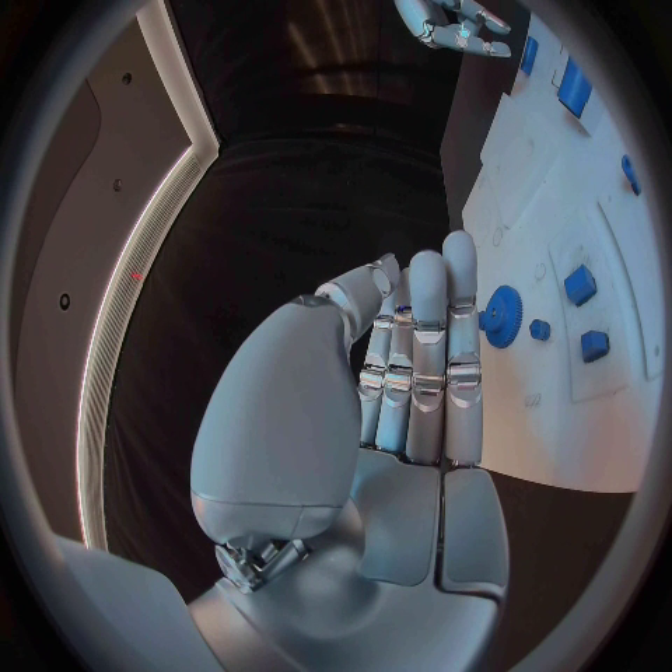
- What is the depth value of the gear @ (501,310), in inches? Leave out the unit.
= 6.5
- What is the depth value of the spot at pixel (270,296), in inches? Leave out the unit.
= 26.9
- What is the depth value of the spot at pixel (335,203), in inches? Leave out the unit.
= 31.3
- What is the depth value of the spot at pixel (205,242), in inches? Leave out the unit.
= 32.4
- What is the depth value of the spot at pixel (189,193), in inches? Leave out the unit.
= 41.0
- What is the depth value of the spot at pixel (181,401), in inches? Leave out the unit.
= 23.5
